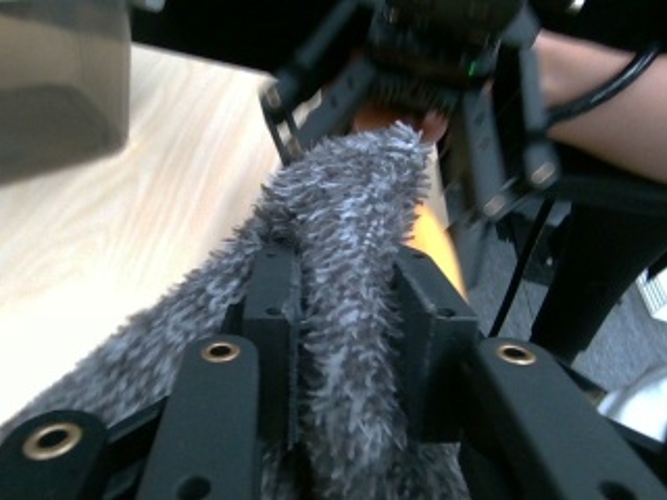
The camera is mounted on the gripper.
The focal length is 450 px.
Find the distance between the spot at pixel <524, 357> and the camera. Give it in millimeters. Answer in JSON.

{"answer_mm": 73}

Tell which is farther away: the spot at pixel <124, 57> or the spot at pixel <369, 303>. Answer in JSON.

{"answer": "spot at pixel <124, 57>"}

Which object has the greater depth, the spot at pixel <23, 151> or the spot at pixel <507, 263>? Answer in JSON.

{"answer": "spot at pixel <507, 263>"}

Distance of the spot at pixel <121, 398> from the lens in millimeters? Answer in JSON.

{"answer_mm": 90}

